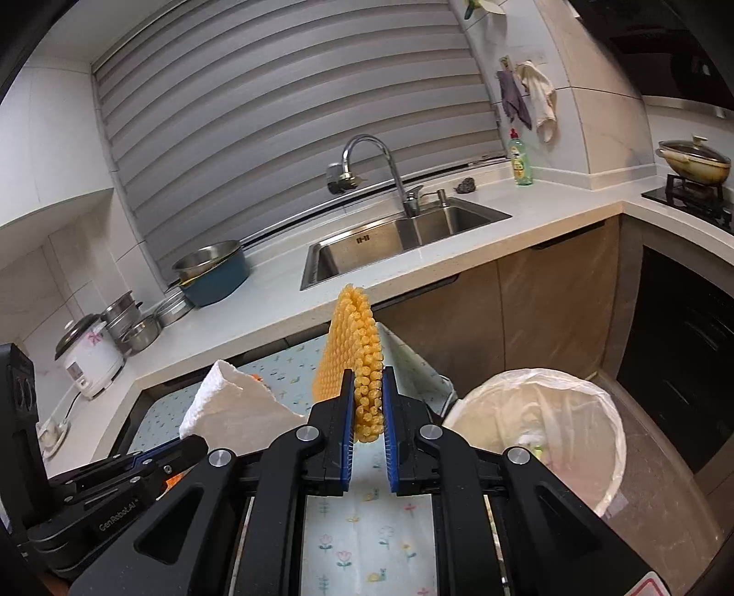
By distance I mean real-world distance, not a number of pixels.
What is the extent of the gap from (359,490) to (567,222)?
2.309 ft

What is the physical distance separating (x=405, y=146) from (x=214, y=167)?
29.94 inches

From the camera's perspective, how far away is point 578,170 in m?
0.673

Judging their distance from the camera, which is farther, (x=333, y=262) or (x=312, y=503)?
(x=333, y=262)

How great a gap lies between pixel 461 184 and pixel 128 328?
4.666 ft

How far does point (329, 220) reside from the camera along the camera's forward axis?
103.9cm

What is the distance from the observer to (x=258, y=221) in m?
1.046

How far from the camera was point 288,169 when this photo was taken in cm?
96.8

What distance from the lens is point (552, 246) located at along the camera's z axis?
59.1cm

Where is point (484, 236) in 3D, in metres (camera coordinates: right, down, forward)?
(0.260, -0.162, 0.590)

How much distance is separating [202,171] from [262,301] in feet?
2.233

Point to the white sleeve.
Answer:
(230, 404)

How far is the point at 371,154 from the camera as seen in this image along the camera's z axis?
99.5cm

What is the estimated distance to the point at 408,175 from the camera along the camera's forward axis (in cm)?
104.7

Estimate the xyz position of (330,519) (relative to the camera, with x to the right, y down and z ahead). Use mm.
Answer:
(-42, 233, 249)

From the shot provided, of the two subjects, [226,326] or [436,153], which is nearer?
[226,326]

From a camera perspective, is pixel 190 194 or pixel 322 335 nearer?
pixel 322 335

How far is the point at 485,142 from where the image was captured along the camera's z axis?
1009 mm

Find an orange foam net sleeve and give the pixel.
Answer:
[353,344]
